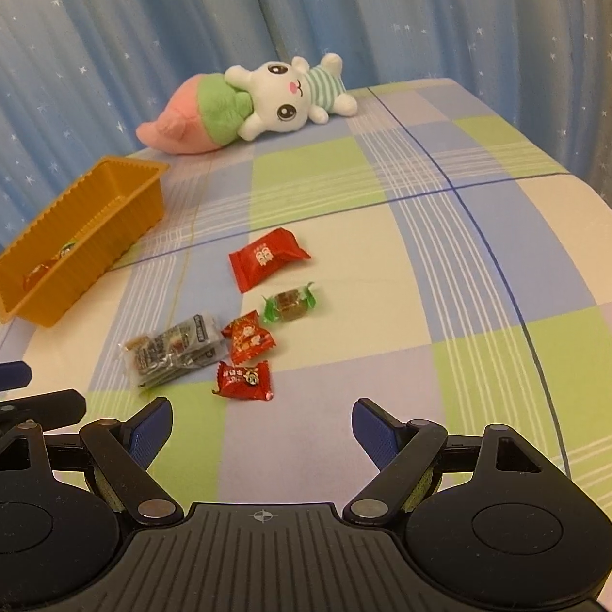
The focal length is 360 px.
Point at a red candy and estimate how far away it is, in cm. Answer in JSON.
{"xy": [253, 263], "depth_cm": 31.2}
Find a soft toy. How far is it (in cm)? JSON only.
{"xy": [291, 94], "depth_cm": 46.1}
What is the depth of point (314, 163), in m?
0.424
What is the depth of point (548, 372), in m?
0.179
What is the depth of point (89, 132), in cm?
73.6
